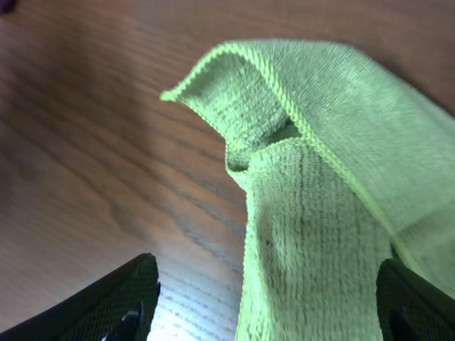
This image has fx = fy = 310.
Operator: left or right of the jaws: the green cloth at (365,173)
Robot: right
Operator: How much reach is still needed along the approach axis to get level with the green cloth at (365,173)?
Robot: 4.6 centimetres
